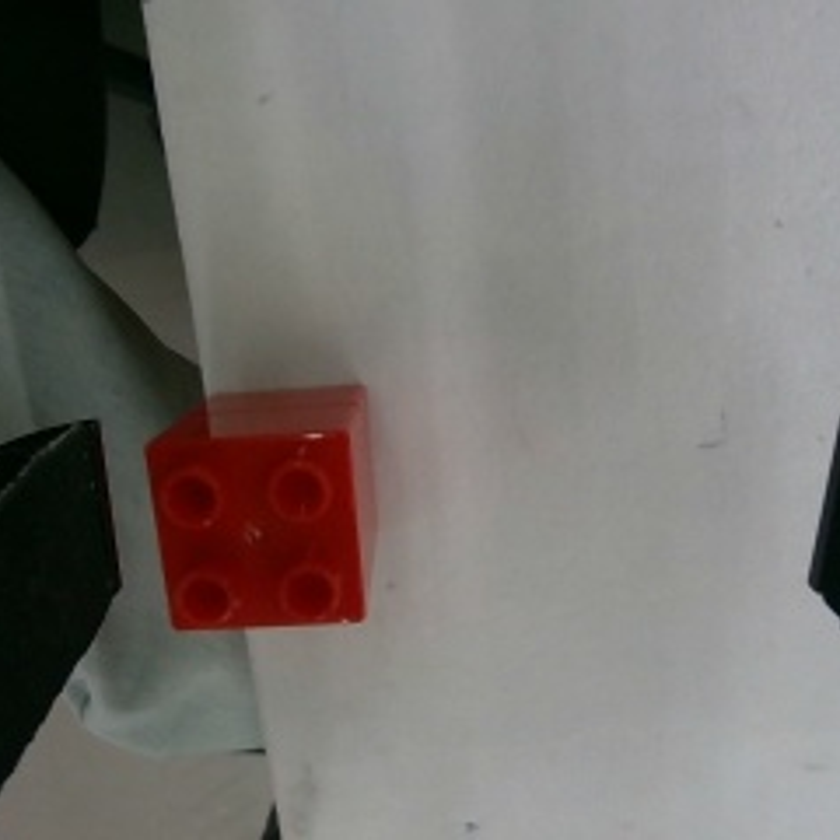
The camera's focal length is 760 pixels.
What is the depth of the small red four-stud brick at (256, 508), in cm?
11.8
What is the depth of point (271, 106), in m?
0.143
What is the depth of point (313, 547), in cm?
11.9
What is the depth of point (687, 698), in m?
0.170
